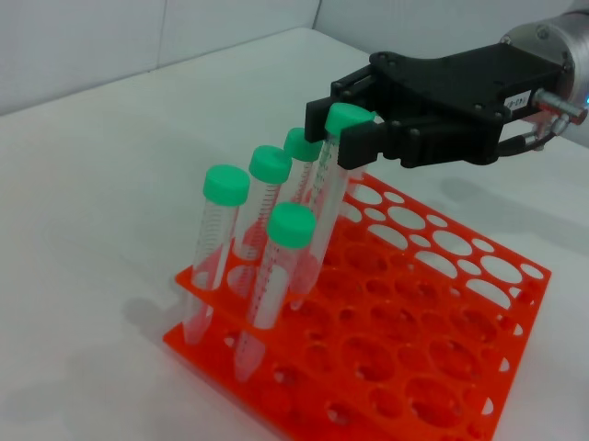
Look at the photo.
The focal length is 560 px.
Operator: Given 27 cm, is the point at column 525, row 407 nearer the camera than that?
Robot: no
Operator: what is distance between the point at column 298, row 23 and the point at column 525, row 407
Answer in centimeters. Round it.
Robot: 66 cm
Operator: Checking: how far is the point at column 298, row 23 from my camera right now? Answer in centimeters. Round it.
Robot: 85 cm
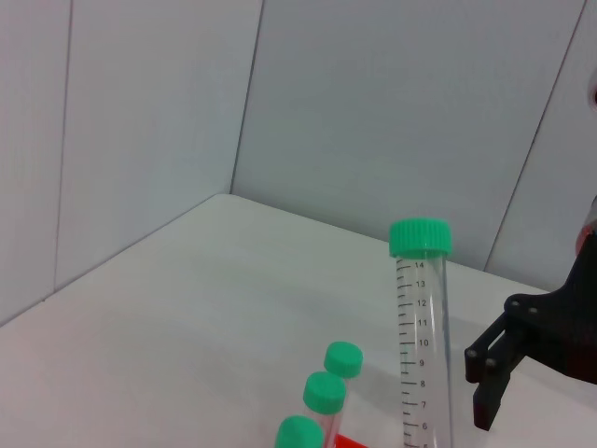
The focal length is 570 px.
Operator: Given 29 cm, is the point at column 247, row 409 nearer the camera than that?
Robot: no
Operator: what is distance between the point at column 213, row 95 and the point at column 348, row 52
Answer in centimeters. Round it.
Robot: 19 cm
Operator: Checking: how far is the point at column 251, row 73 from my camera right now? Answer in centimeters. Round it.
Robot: 78 cm
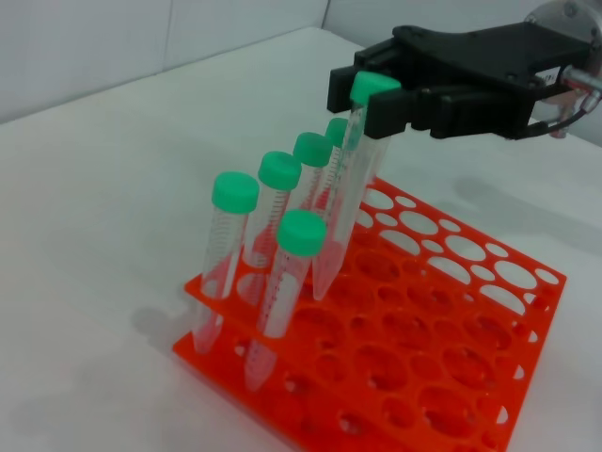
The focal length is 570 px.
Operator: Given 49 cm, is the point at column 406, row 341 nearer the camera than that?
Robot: yes
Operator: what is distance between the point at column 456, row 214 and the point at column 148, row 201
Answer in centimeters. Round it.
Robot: 28 cm
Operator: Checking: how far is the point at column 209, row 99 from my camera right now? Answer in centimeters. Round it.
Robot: 59 cm
